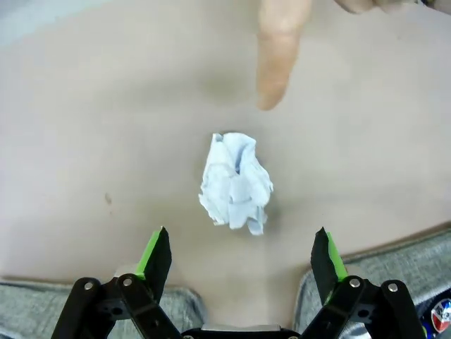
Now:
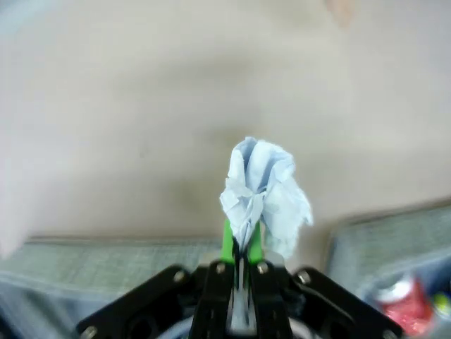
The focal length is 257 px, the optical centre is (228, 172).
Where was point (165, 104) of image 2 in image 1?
[122, 152]
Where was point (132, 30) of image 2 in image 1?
[87, 71]
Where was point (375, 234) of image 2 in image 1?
hidden
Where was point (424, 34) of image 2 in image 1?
[401, 63]
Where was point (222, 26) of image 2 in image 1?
[179, 66]
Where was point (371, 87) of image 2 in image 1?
[341, 126]
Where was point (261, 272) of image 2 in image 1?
on the gripper
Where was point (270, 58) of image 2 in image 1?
[230, 101]
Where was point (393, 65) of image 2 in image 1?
[366, 100]
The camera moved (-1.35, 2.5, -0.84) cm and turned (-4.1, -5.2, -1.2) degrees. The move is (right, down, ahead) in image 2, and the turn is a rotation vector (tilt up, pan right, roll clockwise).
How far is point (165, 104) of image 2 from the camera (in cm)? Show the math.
Match in image 1: (122, 152)
Lens distortion: too large to triangulate
Estimated depth ≈ 20.3 cm
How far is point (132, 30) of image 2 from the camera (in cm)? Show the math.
Match in image 1: (87, 71)
Lens distortion: too large to triangulate
Estimated depth ≈ 18.7 cm
